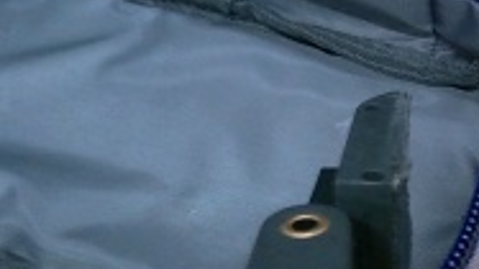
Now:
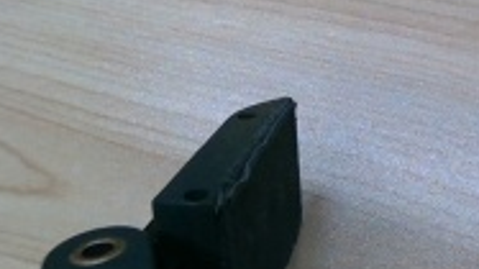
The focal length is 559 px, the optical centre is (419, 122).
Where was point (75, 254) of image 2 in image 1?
on the gripper
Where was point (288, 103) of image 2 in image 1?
on the gripper
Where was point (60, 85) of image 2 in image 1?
out of view
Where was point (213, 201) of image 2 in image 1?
on the gripper
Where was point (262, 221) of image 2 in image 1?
on the gripper
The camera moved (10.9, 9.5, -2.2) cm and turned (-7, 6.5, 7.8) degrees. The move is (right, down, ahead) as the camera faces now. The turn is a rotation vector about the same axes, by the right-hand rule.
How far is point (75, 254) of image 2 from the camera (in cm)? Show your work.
Same point in image 1: it moves with the camera, so can't triangulate
Estimated depth: about 6.0 cm
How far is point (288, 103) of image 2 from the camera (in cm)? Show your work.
Same point in image 1: it moves with the camera, so can't triangulate
Estimated depth: about 8.9 cm
